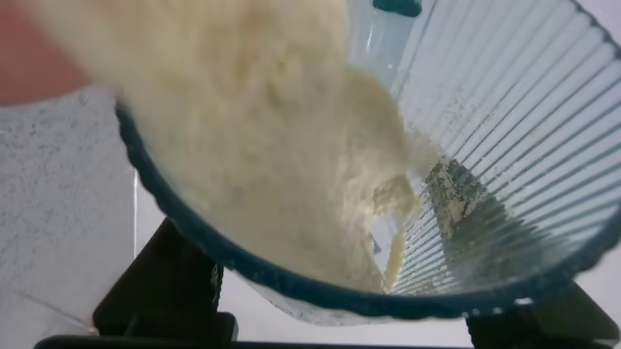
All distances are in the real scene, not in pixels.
direct distance the spot at column 88, row 176–the spot at column 47, row 155	10 cm
far object the spot at column 47, row 155 vs the spot at column 35, row 99	the spot at column 47, row 155
distance camera to the spot at column 88, row 176	31 cm
the spot at column 73, row 217 → the spot at column 88, row 268 length	24 cm
